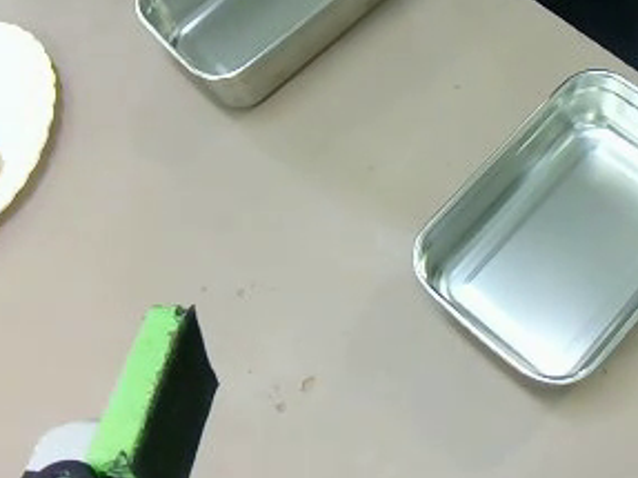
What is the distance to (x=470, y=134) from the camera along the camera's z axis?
1.755 feet

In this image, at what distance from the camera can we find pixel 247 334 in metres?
0.515

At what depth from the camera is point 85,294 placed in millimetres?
552

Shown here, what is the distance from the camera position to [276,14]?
614 millimetres

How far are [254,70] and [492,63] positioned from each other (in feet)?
0.556

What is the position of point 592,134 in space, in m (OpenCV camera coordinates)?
(0.181, -0.068, 0.508)

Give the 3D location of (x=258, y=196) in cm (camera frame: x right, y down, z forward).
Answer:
(-4.2, -2.9, 55.3)

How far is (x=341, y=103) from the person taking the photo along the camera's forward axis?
56.8cm

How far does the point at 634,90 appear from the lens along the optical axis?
0.464m

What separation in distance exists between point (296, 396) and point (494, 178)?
182 millimetres

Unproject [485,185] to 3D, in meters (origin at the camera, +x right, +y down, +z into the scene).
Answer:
(0.102, -0.032, 0.483)

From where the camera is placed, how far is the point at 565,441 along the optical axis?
44.5cm

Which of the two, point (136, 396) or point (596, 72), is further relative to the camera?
point (596, 72)

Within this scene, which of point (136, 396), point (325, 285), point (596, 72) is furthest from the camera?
point (325, 285)

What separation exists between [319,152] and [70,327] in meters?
0.214

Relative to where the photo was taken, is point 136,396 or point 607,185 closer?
point 136,396

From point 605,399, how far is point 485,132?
0.646ft

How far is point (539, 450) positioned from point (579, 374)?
2.00 inches

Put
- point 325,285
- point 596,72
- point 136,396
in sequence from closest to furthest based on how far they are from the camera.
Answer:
point 136,396 < point 596,72 < point 325,285

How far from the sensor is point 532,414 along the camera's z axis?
1.494 ft

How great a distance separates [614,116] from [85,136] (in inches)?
15.44

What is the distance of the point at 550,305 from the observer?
1.570 feet

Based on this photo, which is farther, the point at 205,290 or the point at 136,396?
the point at 205,290
